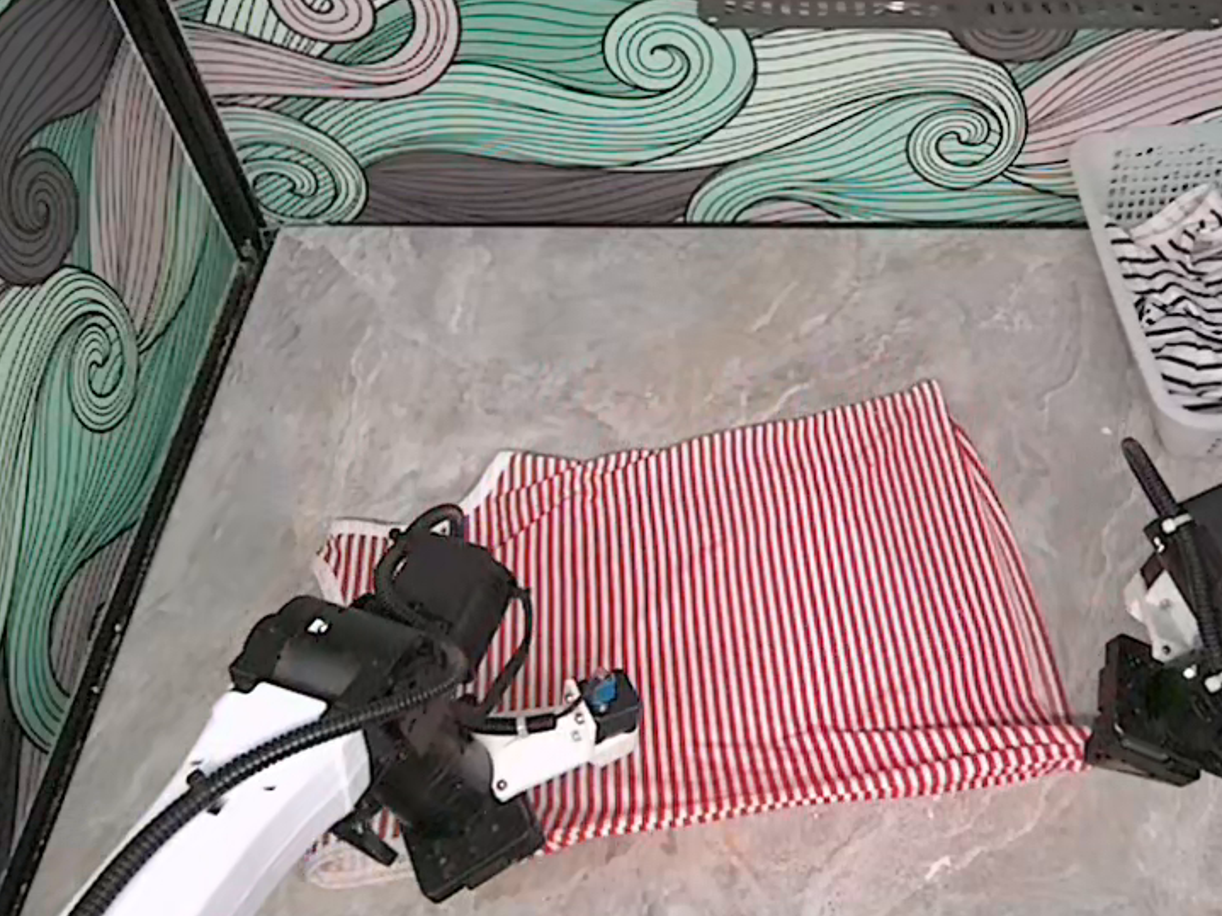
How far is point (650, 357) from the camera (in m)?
1.135
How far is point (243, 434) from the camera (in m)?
1.082
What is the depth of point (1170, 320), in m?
1.117
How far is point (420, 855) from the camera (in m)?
0.680
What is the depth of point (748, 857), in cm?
85.0
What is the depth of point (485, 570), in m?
0.675
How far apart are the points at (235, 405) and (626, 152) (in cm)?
42.5
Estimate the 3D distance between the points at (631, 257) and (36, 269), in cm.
50.1
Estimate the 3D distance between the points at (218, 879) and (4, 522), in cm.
55.6
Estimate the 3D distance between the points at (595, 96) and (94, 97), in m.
0.417
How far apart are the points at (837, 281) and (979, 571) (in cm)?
33.6
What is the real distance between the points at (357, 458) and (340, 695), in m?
0.555
